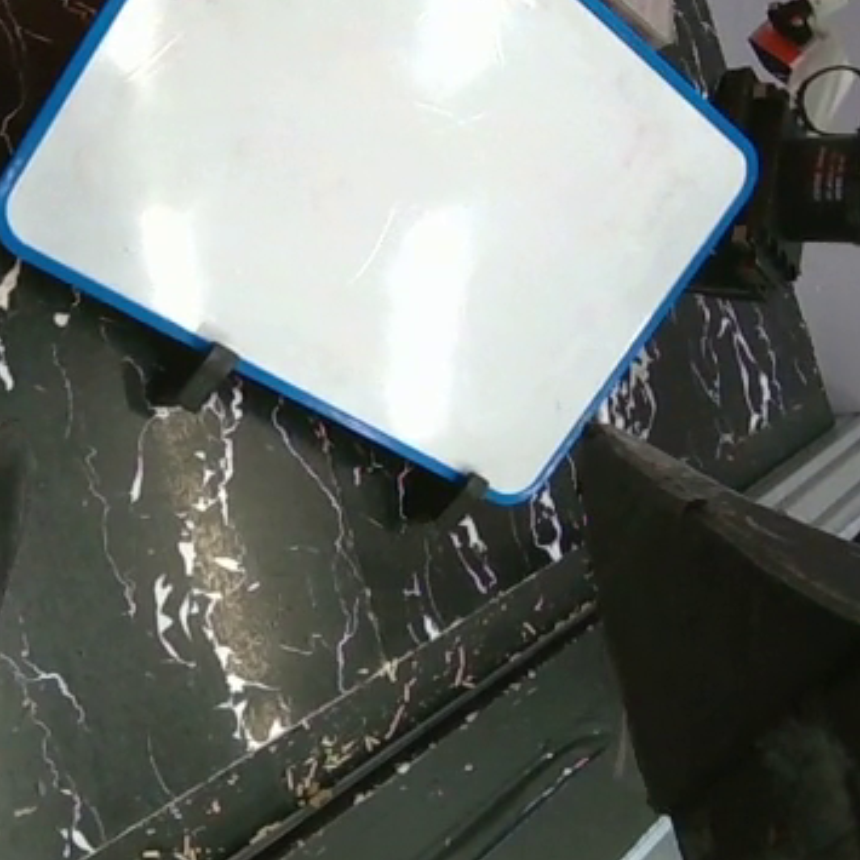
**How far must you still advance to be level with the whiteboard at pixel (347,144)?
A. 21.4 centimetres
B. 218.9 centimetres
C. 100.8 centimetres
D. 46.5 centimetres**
A.

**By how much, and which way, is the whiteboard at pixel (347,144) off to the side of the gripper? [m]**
right: 0.017 metres

